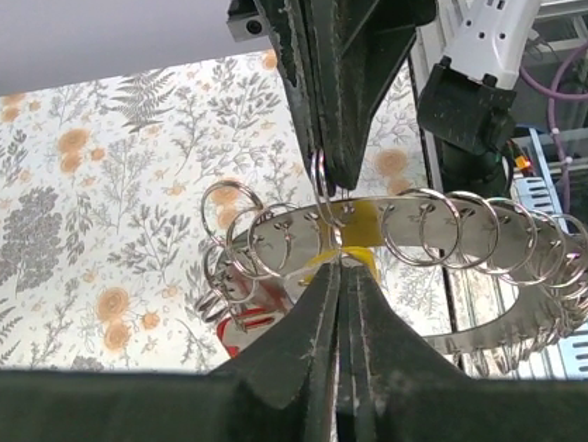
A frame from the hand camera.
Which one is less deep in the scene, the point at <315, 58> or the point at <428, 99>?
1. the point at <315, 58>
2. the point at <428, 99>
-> 1
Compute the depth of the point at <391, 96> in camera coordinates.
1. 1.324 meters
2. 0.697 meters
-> 2
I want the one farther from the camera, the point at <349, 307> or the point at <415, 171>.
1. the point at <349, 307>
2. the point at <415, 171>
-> 2
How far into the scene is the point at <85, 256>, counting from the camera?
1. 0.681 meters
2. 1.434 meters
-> 1
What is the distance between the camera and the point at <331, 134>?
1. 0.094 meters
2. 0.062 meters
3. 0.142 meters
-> 3
